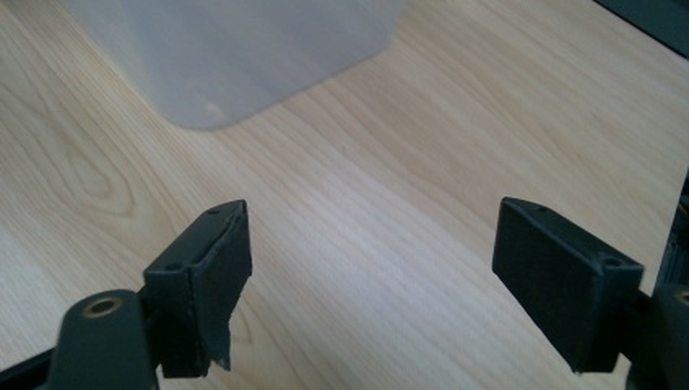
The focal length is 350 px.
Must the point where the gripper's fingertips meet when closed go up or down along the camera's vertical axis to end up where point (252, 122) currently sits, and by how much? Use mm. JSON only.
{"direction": "up", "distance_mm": 46}

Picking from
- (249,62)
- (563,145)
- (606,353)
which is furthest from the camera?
(563,145)

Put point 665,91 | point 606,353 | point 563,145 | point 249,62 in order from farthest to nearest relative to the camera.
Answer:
1. point 665,91
2. point 563,145
3. point 249,62
4. point 606,353

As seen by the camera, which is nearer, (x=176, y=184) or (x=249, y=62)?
(x=176, y=184)

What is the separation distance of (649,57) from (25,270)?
501 mm

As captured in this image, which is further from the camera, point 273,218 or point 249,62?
point 249,62

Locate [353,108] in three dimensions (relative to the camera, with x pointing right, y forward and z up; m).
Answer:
(0.006, 0.217, 0.053)

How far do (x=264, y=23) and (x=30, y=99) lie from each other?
0.451ft

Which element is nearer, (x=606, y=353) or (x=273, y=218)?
(x=606, y=353)

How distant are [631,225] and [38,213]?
321 millimetres

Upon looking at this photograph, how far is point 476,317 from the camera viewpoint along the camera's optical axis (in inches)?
6.65

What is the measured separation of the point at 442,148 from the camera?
8.61 inches

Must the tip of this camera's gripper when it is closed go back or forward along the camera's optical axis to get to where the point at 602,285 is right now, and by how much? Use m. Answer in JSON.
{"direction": "back", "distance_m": 0.051}

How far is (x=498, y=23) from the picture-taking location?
1.020ft

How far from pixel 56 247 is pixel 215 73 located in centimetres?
11.9

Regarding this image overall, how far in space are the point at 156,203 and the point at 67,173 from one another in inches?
1.61

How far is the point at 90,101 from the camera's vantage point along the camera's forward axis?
17.6 cm

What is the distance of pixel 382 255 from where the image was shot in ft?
0.568

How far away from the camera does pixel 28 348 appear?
4.77 inches

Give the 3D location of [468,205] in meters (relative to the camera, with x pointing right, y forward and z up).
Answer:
(0.071, 0.202, -0.006)

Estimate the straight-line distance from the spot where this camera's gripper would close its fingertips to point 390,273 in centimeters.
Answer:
6.7

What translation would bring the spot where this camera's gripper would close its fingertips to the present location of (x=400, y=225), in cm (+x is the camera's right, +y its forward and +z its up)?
(2.1, 7.2, -0.9)

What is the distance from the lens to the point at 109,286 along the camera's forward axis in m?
0.138

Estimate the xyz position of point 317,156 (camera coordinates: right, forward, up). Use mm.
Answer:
(-14, 193, 21)

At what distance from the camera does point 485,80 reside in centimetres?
26.4

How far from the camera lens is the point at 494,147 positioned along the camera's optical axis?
230 millimetres

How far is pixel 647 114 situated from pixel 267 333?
13.63 inches
